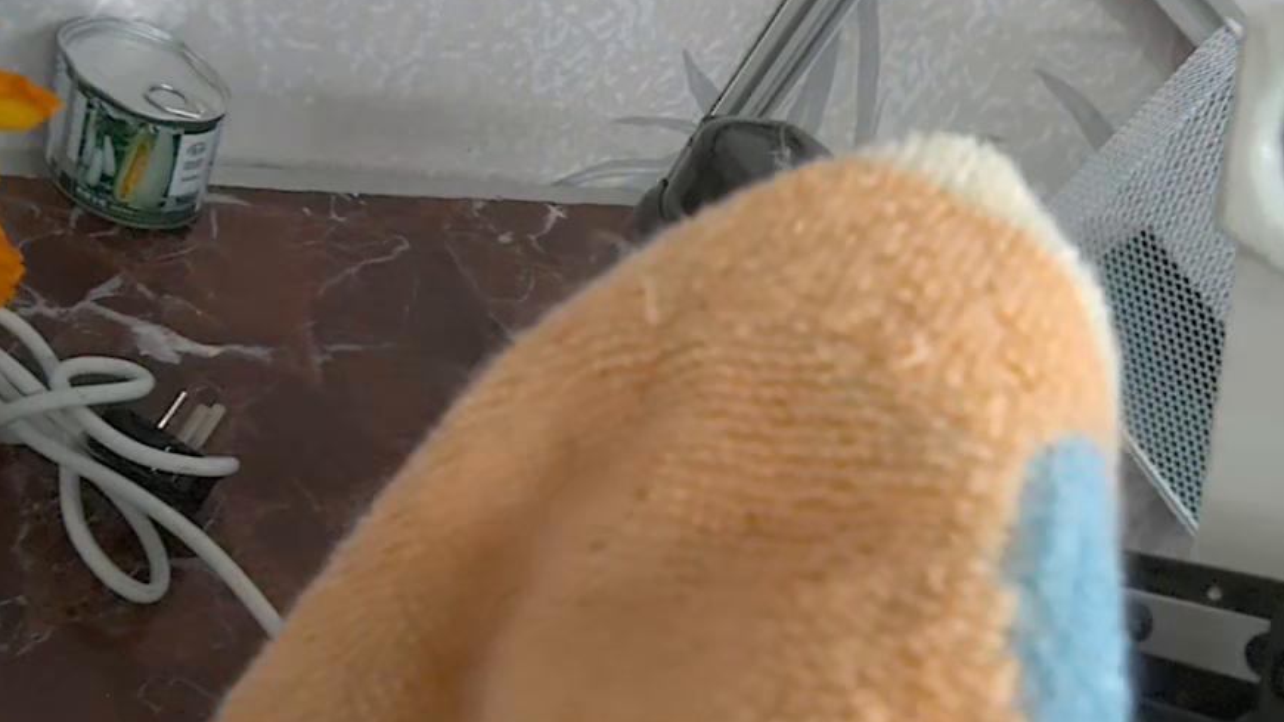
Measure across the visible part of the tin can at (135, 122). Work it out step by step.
Physical size ≈ 9.8 cm
Opposite edges: (124, 225), (146, 23)
Size in pixels = √((146 - 124)² + (225 - 23)²) = 203 px
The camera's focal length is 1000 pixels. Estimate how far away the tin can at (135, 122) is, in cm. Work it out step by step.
Depth = focal length × physical size / size in pixels = 1000 × 9.8 / 203 = 48.3 cm
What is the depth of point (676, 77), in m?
0.800
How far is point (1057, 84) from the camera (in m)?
0.710
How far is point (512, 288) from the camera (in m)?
0.673
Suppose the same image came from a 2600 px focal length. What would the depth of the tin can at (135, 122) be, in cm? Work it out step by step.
Depth = focal length × physical size / size in pixels = 2600 × 9.8 / 203 = 125.5 cm
